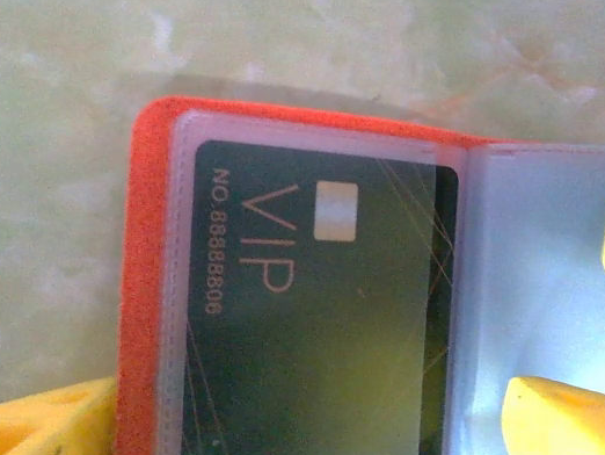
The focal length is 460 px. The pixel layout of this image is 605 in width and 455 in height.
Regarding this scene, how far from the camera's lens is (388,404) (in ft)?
0.293

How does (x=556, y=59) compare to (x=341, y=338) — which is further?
(x=556, y=59)

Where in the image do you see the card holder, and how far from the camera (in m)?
[140,298], 0.077 m

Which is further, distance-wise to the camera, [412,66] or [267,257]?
[412,66]

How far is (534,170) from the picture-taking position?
94 millimetres

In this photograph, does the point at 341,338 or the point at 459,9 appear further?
the point at 459,9

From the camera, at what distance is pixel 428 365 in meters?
0.092

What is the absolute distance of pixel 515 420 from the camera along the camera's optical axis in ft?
0.280

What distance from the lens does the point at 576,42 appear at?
0.115 meters

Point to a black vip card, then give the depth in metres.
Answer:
[316, 345], 0.084 metres

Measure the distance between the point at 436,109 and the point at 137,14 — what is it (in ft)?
0.226

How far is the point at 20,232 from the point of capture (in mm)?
90

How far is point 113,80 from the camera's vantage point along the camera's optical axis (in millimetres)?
93

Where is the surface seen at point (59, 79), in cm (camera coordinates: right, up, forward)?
(-4.8, 2.9, 9.1)

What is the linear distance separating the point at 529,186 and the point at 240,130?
0.061 metres

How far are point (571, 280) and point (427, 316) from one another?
3.2 cm

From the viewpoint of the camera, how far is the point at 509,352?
0.309 ft

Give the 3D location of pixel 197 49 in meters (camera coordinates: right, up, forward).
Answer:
(-0.022, 0.037, 0.096)
